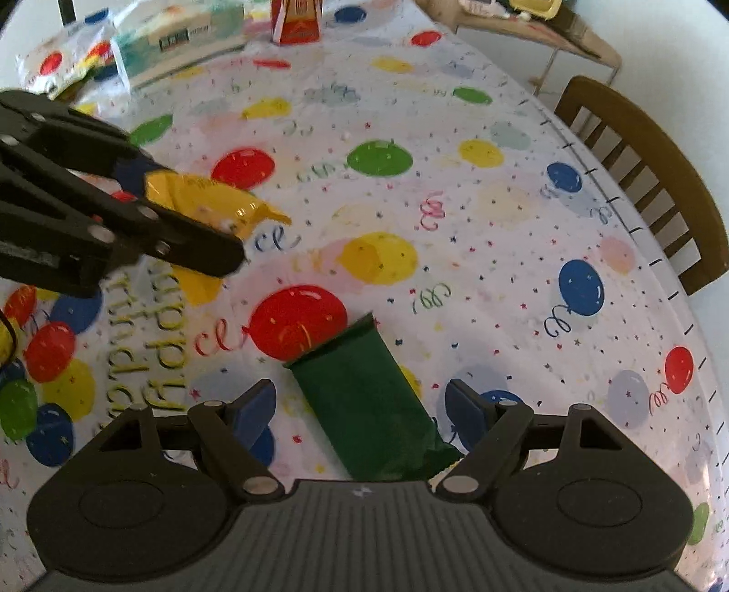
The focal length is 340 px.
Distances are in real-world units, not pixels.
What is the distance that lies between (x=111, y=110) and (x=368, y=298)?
1.146 feet

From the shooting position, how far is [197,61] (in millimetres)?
293

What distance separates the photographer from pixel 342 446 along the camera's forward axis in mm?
148

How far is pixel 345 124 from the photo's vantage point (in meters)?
0.256

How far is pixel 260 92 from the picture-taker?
26.9 centimetres

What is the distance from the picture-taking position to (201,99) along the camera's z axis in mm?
259

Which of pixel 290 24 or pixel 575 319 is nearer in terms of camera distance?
pixel 575 319

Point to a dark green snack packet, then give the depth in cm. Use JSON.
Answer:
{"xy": [369, 405], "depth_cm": 15.3}

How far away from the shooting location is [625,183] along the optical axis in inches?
18.68

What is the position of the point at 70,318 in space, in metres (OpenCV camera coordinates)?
(-0.188, 0.009, 0.161)

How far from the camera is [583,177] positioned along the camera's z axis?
0.875 feet

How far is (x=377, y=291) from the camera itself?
0.628 ft

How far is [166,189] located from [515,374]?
0.195 m

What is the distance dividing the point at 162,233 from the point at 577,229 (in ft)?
0.927

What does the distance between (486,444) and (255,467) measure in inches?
2.00

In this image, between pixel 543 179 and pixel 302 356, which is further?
pixel 543 179

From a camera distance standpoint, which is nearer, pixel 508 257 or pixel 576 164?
pixel 508 257

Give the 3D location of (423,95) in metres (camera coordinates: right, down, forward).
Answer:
(0.064, -0.211, 0.293)
